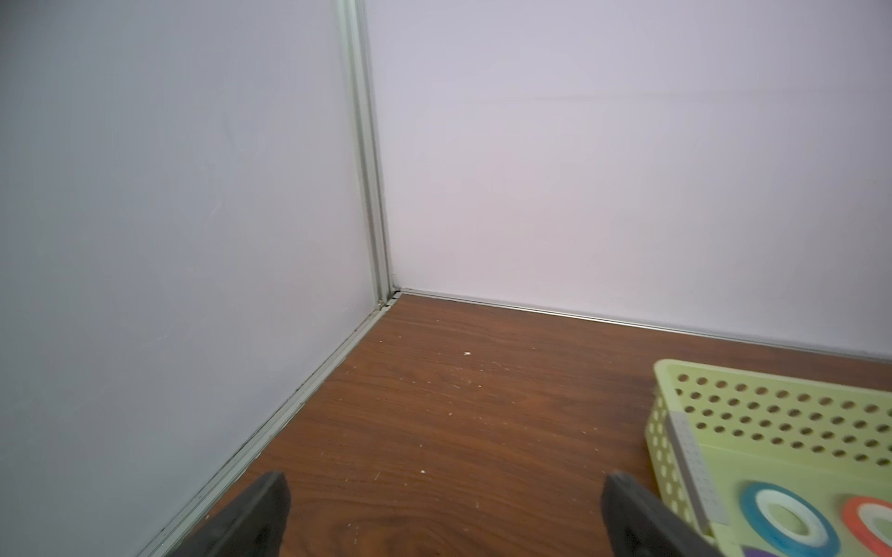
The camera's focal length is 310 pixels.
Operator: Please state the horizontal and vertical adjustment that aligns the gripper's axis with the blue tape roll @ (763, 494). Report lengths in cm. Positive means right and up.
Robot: (26.6, -16.6)
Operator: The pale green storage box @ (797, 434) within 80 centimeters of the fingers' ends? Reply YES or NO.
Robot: YES.
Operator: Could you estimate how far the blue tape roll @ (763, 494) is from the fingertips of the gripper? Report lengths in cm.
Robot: 33.0
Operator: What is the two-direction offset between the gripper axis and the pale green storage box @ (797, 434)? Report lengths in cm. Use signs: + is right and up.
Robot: (31.9, -14.1)
